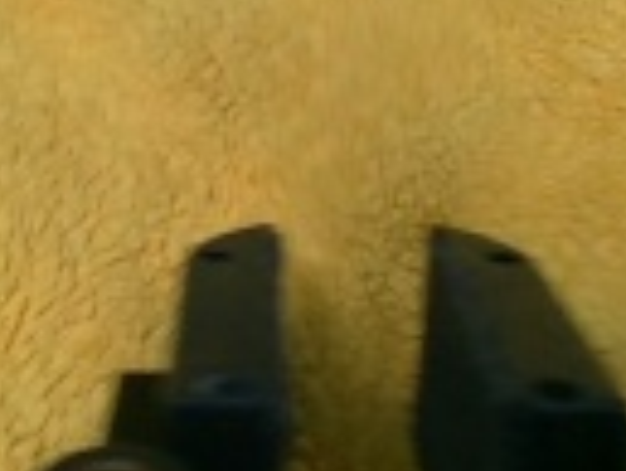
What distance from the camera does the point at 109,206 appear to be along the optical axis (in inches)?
4.05

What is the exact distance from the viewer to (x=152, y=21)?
0.392 ft

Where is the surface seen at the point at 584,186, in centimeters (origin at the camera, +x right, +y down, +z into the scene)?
(2.7, -0.5, 10.9)

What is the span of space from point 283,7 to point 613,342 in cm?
5.3

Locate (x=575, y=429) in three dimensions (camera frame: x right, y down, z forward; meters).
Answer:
(0.017, 0.013, 0.071)

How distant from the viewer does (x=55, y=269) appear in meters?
0.099

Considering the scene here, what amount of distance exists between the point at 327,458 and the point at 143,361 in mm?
19

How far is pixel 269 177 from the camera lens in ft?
0.353

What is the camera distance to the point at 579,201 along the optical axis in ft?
0.352

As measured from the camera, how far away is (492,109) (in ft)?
0.377

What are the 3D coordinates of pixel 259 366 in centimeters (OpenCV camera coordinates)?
(-0.4, 0.9, 7.3)

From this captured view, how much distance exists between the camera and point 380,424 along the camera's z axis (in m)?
0.095

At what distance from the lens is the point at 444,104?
0.115 m

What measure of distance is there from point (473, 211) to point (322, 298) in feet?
0.060

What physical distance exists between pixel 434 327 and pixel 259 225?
1.8cm

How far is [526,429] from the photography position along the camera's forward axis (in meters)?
0.070

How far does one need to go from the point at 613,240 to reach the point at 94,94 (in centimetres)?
5.5
